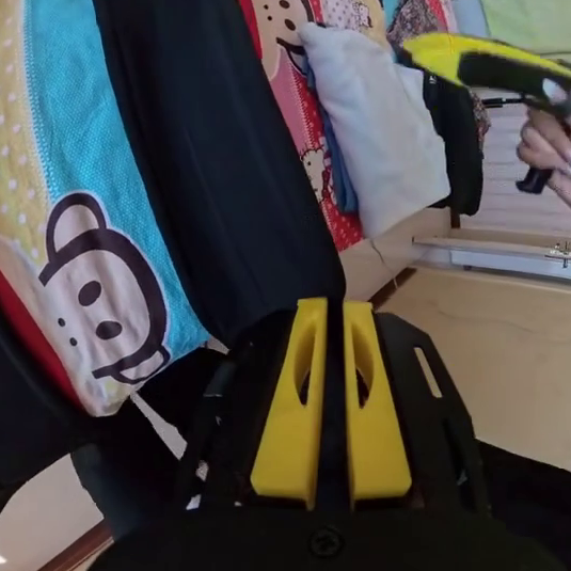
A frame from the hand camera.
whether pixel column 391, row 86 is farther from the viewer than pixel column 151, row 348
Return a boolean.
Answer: True
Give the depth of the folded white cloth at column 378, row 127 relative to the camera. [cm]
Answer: 36.1 cm.
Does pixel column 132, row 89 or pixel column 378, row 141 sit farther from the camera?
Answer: Pixel column 378, row 141.
